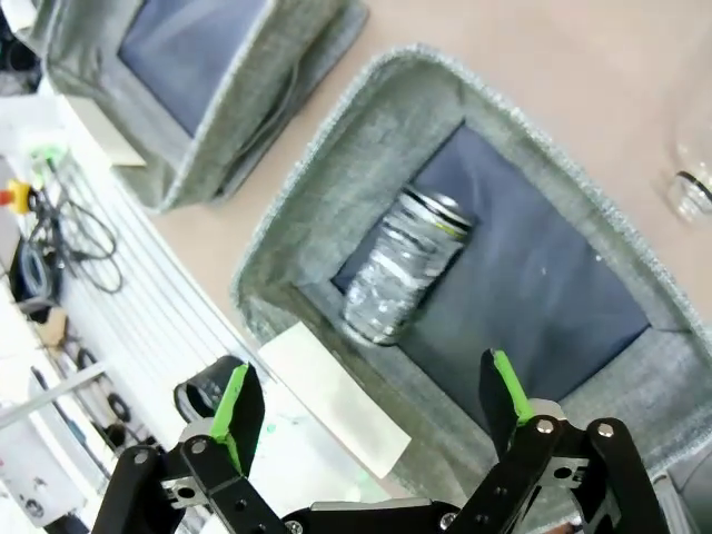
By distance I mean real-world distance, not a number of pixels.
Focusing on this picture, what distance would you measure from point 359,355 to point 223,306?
0.142 metres

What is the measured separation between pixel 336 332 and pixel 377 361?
4.0 centimetres

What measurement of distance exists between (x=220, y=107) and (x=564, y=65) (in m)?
0.218

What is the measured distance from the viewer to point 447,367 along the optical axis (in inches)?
11.89

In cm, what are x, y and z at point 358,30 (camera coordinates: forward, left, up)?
(25.0, 0.2, 17.3)

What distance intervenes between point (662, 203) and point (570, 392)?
0.508ft

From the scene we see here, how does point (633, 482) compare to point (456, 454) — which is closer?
point (633, 482)

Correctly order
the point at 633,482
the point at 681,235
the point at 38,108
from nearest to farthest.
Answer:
the point at 633,482 < the point at 681,235 < the point at 38,108

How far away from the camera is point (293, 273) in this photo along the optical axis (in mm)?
312

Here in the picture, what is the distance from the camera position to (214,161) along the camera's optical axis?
268 mm

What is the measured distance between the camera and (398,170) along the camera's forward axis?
0.259 meters

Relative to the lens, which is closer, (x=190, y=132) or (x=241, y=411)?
(x=241, y=411)

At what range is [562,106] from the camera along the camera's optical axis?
21.9 cm

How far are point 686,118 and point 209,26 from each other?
0.379 metres

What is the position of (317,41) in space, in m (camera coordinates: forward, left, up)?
(0.246, 0.030, 0.161)

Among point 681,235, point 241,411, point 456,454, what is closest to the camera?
point 241,411

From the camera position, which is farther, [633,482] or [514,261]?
[514,261]

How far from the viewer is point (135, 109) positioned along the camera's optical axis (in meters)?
0.325

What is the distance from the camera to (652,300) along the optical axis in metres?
0.219

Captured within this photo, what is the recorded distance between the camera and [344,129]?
20.6 cm

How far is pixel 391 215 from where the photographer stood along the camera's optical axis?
27.6 cm

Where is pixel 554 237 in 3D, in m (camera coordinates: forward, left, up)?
(0.246, -0.128, 0.025)

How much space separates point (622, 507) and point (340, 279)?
0.268m
